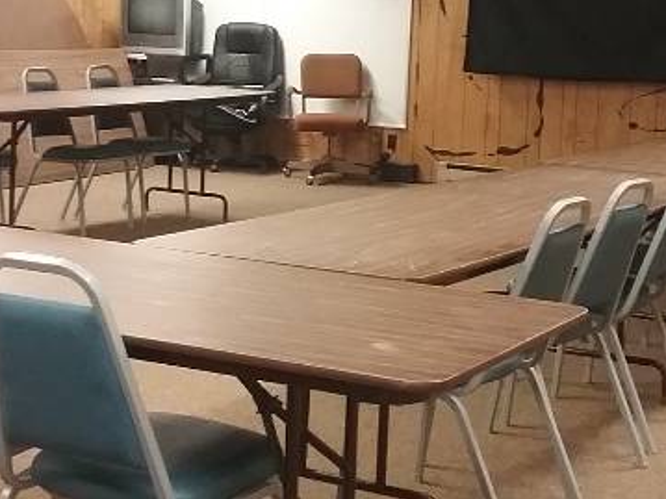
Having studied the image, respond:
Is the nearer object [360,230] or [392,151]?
[360,230]

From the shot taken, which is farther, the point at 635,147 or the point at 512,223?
the point at 635,147

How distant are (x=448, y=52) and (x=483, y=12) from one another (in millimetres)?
408

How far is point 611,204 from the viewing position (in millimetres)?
3582

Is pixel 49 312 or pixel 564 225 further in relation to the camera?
pixel 564 225

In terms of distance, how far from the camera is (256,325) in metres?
2.57

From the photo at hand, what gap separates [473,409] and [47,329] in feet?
8.33

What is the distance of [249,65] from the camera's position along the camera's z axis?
1018 centimetres

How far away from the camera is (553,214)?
3.33m

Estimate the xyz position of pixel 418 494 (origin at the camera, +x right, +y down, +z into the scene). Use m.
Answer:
(0.20, 0.56, 3.35)

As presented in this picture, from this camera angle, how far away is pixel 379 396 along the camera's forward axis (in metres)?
2.26

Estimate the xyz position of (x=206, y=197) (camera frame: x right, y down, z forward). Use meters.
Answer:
(-0.75, -0.31, 8.68)

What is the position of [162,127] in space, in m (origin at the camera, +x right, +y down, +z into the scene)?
(-1.20, -0.87, 10.20)

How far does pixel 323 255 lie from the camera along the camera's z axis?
3413mm

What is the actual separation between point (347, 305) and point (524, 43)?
6965 millimetres

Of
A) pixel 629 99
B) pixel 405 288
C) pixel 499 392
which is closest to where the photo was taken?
pixel 405 288

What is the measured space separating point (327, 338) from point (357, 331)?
3.1 inches

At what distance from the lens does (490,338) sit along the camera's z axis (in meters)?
2.53

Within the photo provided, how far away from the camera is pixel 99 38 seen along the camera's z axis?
35.5 feet

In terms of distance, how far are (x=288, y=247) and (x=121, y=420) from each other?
122cm

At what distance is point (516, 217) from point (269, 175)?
614 cm

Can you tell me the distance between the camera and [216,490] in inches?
97.4

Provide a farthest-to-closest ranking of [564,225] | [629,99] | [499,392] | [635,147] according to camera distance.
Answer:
[629,99] → [635,147] → [499,392] → [564,225]
